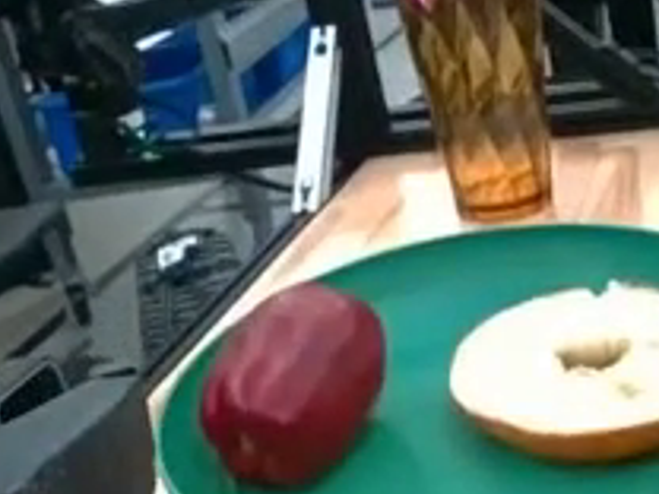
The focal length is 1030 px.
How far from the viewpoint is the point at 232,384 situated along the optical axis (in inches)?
15.13

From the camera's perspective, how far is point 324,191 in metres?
0.749

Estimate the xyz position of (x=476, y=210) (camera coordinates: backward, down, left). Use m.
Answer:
(-0.652, -0.023, -0.096)

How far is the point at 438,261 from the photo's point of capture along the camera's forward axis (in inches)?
20.10

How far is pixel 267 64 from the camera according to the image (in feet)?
9.075

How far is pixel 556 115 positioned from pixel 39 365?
1.475 feet

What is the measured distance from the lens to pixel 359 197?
742mm

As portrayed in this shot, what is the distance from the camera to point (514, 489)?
1.202ft

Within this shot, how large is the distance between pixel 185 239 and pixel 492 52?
2.141 meters

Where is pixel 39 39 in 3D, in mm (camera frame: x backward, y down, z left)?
(-866, -171, 236)

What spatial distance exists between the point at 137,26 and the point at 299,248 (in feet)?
1.111

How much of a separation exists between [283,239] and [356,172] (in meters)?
0.132

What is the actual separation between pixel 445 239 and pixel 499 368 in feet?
0.399

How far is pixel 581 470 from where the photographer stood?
366 mm

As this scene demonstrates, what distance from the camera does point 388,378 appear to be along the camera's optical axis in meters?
0.459

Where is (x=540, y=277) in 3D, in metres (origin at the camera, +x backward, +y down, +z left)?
(-0.490, 0.015, -0.103)

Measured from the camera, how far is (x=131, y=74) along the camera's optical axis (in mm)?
899
